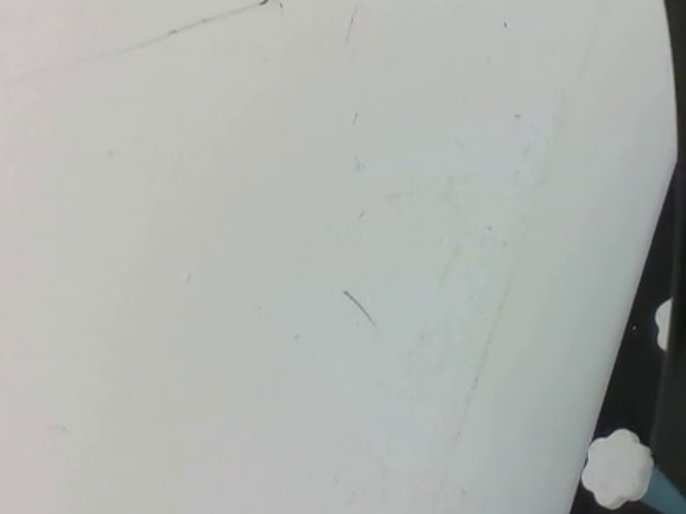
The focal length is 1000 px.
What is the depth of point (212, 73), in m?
0.445
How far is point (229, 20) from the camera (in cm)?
45.0
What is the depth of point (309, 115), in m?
0.477
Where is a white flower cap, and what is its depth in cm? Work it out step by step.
Position in the image: (617, 473)
Edges: (591, 444), (641, 494)
Span in the image = sqrt((641 - 591)**2 + (494 - 444)**2) = 71 px
Real span ~ 2.9 cm
Depth = focal length * real span / span in the image = 1000 * 2.9 / 71 = 40.8 cm
